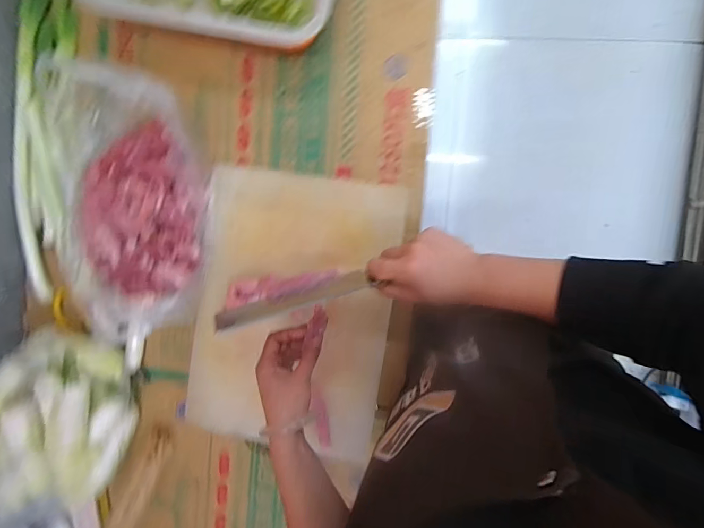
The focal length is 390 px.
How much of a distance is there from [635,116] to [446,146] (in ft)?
2.06

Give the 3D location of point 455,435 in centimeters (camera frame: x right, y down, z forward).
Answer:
(8.6, 14.4, 32.2)

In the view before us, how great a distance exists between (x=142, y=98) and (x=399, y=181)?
0.41 meters

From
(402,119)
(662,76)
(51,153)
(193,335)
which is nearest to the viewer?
(402,119)

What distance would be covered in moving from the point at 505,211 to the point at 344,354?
1.08 metres

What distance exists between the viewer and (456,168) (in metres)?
1.46

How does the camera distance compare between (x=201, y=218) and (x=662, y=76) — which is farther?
(x=662, y=76)

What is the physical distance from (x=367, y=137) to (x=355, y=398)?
42.6 centimetres

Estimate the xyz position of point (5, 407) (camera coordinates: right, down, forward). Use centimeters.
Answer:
(-58.7, 24.3, 65.3)

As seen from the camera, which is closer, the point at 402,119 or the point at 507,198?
the point at 402,119

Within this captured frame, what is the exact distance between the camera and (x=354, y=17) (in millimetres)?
613

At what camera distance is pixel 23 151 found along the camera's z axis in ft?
2.51

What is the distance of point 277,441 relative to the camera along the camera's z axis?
455mm

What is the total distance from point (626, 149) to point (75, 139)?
5.211 feet

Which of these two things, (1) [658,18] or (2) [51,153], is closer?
(2) [51,153]

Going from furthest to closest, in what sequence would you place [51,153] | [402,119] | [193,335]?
[51,153]
[193,335]
[402,119]

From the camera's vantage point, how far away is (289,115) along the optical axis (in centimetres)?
64.0

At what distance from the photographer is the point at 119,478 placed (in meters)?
0.71

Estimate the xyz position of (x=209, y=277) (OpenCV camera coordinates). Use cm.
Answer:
(-24.3, 2.3, 65.8)

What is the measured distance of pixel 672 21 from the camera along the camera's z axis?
4.508 ft

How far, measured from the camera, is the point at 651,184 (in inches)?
52.42

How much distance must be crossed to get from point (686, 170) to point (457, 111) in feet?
2.58

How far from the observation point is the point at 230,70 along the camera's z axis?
2.274 feet
